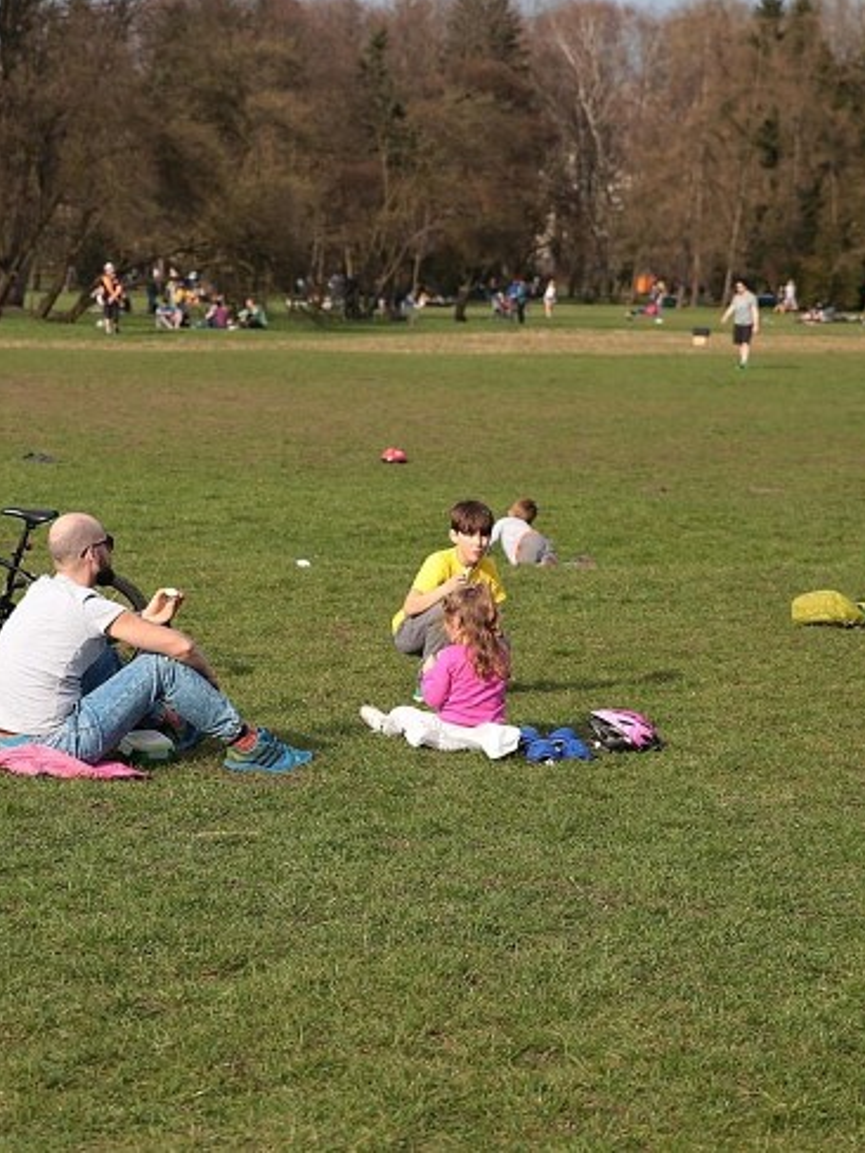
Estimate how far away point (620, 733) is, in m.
10.023
